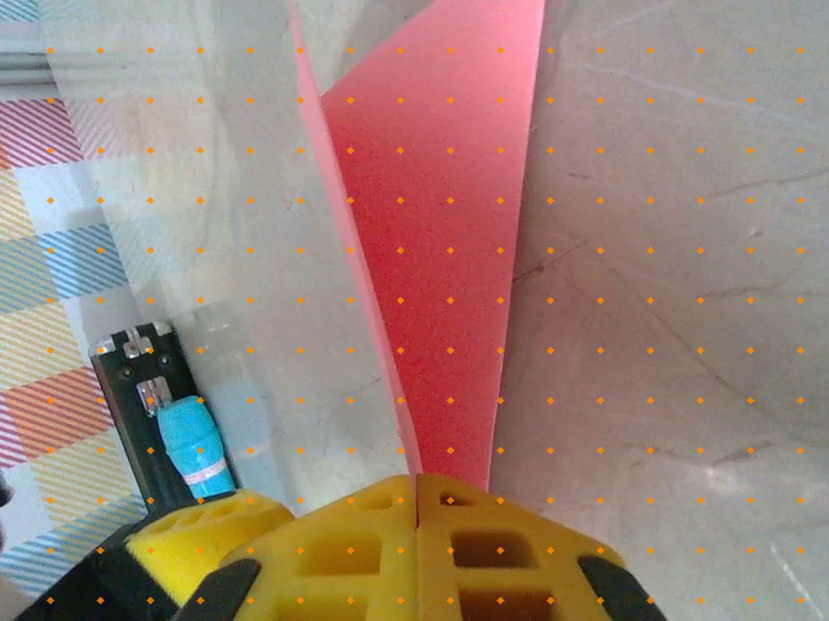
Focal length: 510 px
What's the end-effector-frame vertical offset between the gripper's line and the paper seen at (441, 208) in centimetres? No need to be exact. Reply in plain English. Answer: A correction of 4 cm up.
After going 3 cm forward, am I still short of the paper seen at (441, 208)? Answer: Yes
